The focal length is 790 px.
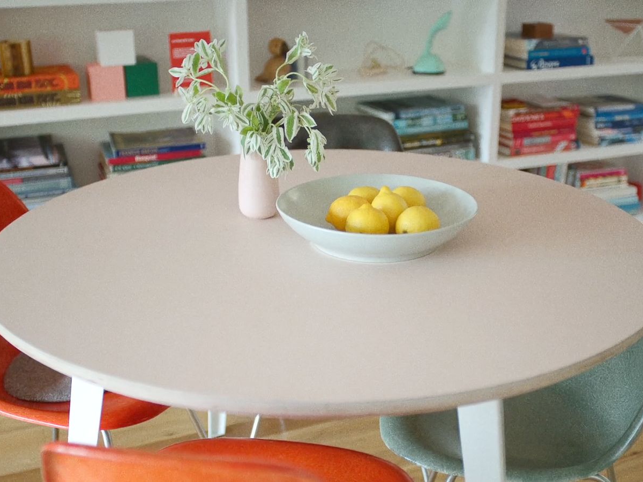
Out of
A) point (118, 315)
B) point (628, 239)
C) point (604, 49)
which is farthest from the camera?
point (604, 49)

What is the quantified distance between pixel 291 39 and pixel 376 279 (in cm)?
195

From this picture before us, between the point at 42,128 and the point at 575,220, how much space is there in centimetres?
197

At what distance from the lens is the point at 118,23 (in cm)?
274

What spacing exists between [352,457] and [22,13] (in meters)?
2.03

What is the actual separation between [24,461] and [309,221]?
4.04ft

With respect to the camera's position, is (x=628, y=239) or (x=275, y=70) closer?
(x=628, y=239)

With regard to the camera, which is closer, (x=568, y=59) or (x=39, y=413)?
(x=39, y=413)

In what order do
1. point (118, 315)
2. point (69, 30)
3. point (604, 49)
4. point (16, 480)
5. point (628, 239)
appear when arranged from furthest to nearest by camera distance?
point (604, 49)
point (69, 30)
point (16, 480)
point (628, 239)
point (118, 315)

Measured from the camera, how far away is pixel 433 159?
78.9 inches

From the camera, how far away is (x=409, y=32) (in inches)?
125

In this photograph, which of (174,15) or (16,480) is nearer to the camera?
(16,480)

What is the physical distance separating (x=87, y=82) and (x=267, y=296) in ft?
6.05

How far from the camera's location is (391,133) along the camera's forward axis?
2.39 m

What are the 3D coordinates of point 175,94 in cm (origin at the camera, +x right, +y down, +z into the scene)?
(-49, -49, 264)

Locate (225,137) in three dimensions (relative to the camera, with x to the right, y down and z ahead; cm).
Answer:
(-35, -37, 285)

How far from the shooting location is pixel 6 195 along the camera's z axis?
1.78m

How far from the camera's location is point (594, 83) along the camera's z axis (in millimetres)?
3632

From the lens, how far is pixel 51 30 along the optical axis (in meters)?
2.67

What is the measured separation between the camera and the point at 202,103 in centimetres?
138

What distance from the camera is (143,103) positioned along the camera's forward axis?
100 inches

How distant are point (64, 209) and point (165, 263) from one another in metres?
0.39

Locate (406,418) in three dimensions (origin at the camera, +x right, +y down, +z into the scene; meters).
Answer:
(0.15, 0.32, 1.43)
